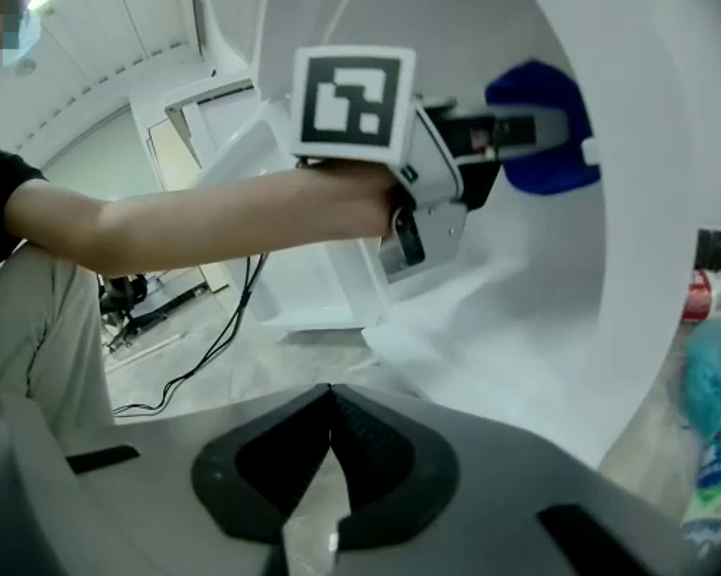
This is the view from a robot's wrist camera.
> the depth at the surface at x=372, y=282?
Approximately 28.9 centimetres.
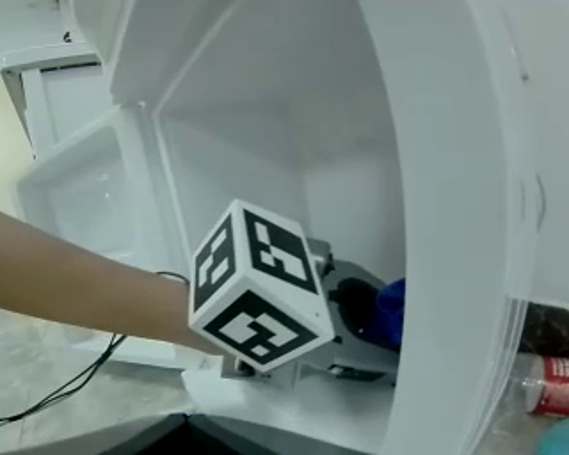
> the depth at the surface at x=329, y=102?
Approximately 30.2 centimetres.
